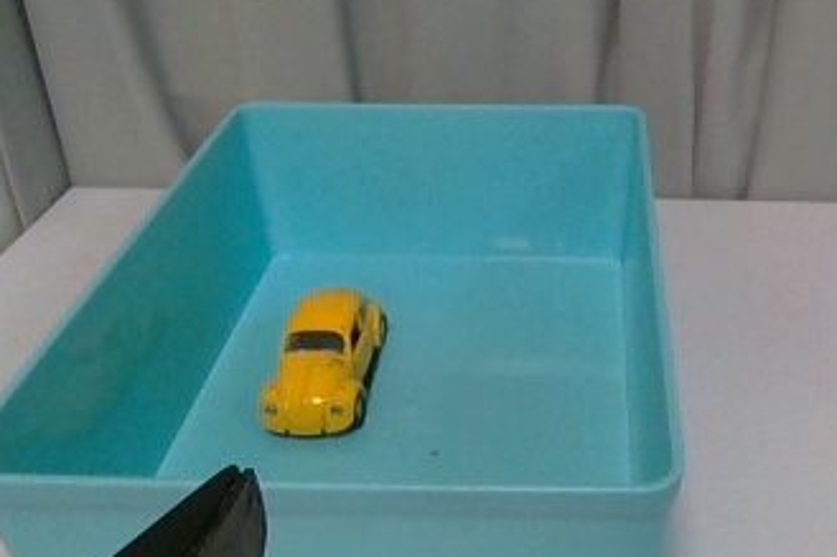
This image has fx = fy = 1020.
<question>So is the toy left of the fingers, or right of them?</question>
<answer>Left</answer>
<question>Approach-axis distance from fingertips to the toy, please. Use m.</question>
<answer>0.309 m</answer>
